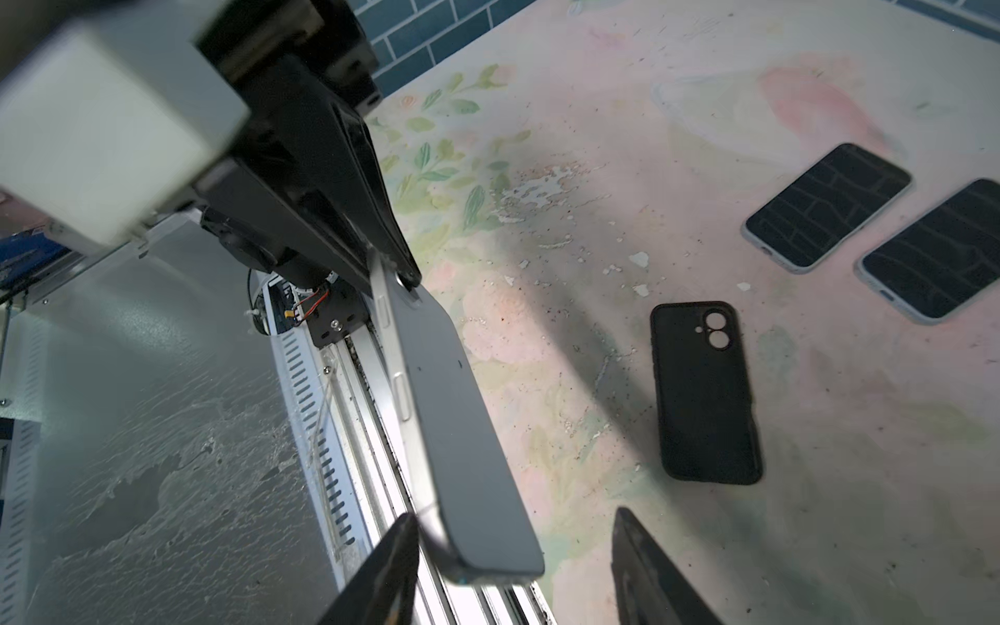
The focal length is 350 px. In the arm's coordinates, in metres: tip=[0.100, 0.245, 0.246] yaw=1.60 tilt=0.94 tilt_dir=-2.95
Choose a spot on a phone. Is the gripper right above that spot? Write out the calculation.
Phone: pixel (835, 198)
Where the gripper would land: (524, 525)
Offset right in the picture: about 0.289 m
Offset up in the picture: about 0.265 m
Picture right, in the arm's axes = (cos(yaw), sin(yaw)) = (cos(1.60), sin(1.60)) = (-0.029, 1.000)
Picture up, in the arm's axes = (-sin(yaw), cos(yaw)) = (-1.000, -0.029)
Move = offset right * picture right + offset up * picture up = 0.289 * (-0.029, 1.000) + 0.265 * (-1.000, -0.029) = (-0.273, 0.281) m
Target = tip + move = (0.100, 0.245) + (-0.273, 0.281) = (-0.173, 0.526) m
Distance to move = sqrt((-0.273)^2 + 0.281^2) = 0.392 m
Lined up (within 0.02 m)? 0.392 >= 0.02, so no
